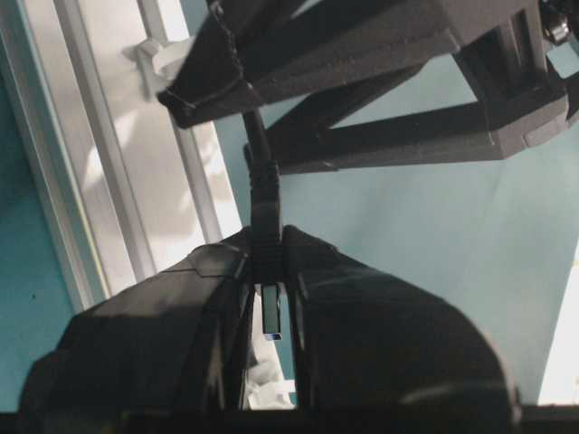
**Please tell me whether the surface at (455, 180) or the surface at (368, 174) is farther from the camera.
Options: the surface at (455, 180) | the surface at (368, 174)**
the surface at (455, 180)

**Depth-wise, the surface at (561, 395) or the surface at (65, 31): which comes first?
Options: the surface at (65, 31) | the surface at (561, 395)**
the surface at (65, 31)

**Which is at less depth: the surface at (545, 170) or the surface at (126, 140)?
Options: the surface at (545, 170) | the surface at (126, 140)**
the surface at (126, 140)

**Give the depth of the surface at (284, 370) relative to the camera.
Options: 0.763 meters | 0.444 meters | 0.258 meters**
0.258 meters

**How far do you reckon the surface at (455, 180) is from the surface at (561, 395)?
Options: 0.119 meters | 0.209 meters | 0.039 meters | 0.068 meters**
0.209 meters

